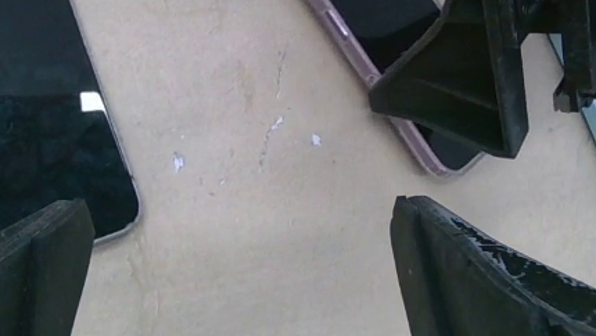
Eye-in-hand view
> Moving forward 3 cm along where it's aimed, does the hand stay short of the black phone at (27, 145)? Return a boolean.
True
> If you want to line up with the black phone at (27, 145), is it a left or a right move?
Left
